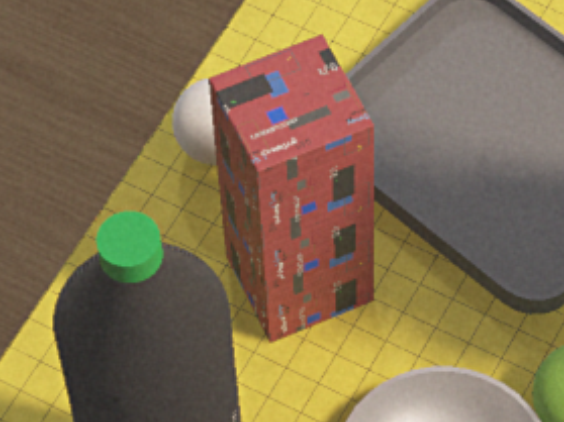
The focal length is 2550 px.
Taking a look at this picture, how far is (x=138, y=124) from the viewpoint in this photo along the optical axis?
231.9cm

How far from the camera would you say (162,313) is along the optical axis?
1216 millimetres

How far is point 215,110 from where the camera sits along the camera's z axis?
54.75 inches

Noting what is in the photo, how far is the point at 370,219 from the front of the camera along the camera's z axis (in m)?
1.439

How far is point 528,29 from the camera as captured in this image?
5.302 ft

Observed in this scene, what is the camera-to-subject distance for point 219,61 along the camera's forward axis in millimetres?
1616

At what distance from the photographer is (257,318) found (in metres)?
1.518

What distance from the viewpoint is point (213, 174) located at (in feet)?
5.160
